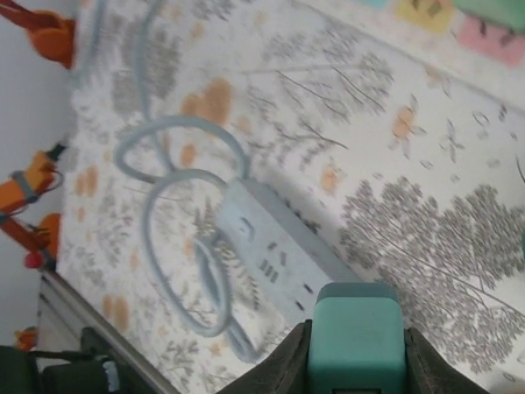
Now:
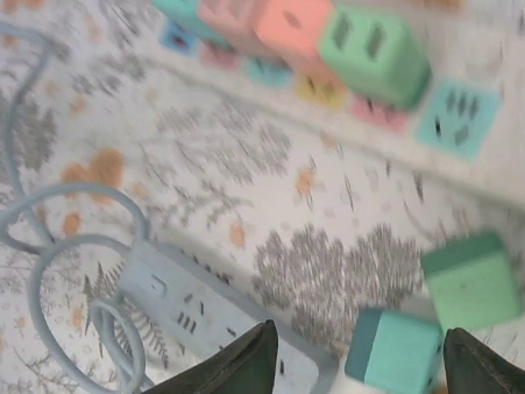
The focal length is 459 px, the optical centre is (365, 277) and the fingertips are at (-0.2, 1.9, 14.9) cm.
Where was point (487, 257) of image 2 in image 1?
out of view
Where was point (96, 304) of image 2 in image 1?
[194, 241]
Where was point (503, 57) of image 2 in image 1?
out of view
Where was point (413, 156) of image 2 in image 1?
out of view
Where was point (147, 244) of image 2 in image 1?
[241, 184]
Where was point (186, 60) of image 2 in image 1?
out of view
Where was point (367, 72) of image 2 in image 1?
out of view
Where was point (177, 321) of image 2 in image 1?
[261, 267]
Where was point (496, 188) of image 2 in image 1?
out of view
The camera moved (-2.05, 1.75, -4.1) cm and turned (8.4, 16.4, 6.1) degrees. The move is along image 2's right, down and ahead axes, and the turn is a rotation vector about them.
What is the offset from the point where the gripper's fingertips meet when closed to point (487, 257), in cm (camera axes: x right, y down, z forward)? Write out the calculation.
In image 1: out of view, so can't triangulate
Depth by eye ≈ 22.1 cm
Right of the camera = (x - centre x) × depth / focal length = (487 - 365) × 22.1 / 459 = 5.9 cm
Down from the camera = (y - centre y) × depth / focal length = (257 - 277) × 22.1 / 459 = -1.0 cm
From the fingertips = (right, down, depth) - fingertips = (5.9, -1.0, 22.1) - (-0.2, 1.9, 14.9) = (6.1, -2.9, 7.2) cm
Between the fingers? no
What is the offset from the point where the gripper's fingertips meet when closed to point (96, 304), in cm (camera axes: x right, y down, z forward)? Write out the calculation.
In image 1: (194, 241)
Lens distortion: small
Without the rotation = (194, 241) rotated by (-8.4, -16.4, -6.1) degrees = (21, 338)
Parallax in x = 21 - 96 = -75 px
Pixels from centre = 21 - 365 = -344 px
Depth = (focal length × move right - pixels from centre × move ahead) / parallax = (459 × (-2.05) - (-344) × (-4.1)) / (-75) = (-940.95 - 1410.4) / (-75) = -2351.35 / (-75) = 31.4 cm
Right of the camera ≈ -18.7 cm
Down from the camera ≈ 1.8 cm
From the fingertips = (right, down, depth) - fingertips = (-18.7, 1.8, 31.4) - (-0.2, 1.9, 14.9) = (-18.5, -0.1, 16.5) cm
Between the fingers? no
